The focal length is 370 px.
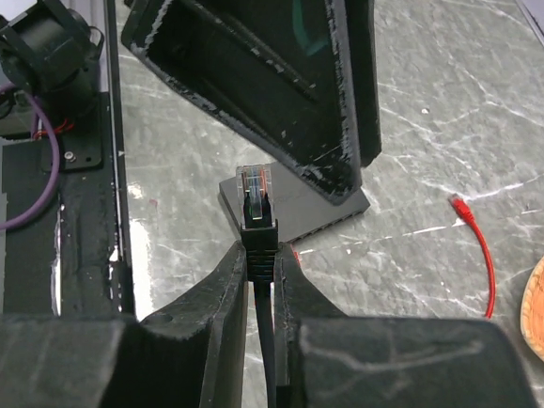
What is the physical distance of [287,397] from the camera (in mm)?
62

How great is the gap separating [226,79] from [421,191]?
43.5 centimetres

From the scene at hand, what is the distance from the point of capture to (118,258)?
0.421m

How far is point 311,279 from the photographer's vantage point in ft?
1.427

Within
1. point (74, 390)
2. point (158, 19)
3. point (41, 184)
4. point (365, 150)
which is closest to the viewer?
point (74, 390)

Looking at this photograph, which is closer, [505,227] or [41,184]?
[41,184]

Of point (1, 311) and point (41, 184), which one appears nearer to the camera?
point (1, 311)

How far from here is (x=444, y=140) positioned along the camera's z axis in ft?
1.752

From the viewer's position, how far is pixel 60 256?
0.412 meters

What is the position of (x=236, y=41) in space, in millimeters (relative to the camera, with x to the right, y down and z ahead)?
(-11, -49, 112)

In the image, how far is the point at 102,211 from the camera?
43.9 cm

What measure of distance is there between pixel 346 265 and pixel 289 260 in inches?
13.50

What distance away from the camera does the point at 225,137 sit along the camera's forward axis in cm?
49.7

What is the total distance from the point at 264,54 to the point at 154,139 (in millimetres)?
404

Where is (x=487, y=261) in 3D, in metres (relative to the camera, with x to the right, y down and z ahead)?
(0.274, 0.074, 0.465)

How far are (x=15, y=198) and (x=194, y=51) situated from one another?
1.368 feet

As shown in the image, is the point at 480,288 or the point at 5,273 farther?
the point at 480,288

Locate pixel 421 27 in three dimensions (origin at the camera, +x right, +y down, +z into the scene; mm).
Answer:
(253, -299, 620)

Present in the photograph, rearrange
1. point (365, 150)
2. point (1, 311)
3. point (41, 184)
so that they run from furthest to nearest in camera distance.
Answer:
point (41, 184) → point (1, 311) → point (365, 150)

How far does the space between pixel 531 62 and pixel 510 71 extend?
0.052m

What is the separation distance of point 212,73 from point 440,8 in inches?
26.85

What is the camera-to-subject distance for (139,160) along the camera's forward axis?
472 millimetres

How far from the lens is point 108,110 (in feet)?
1.615
